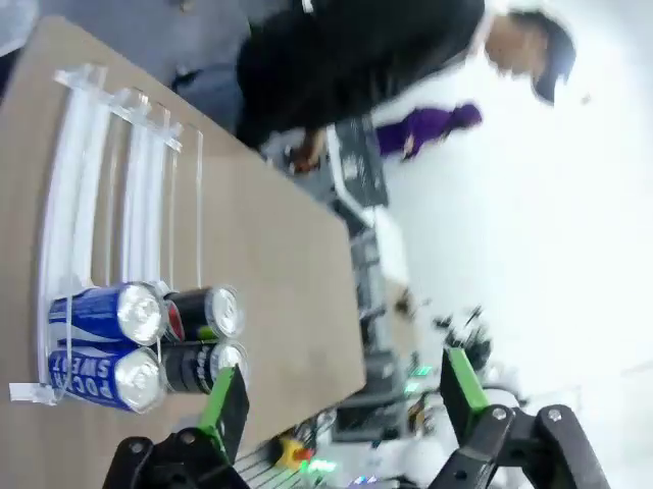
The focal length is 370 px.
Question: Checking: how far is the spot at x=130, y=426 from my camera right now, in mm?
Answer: 364

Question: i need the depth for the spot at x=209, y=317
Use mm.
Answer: 347

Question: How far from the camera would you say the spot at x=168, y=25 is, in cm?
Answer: 148.7

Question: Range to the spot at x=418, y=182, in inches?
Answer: 166.6

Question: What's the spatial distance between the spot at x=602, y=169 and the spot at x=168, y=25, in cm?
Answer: 434.4

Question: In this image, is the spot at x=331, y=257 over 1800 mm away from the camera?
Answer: No.

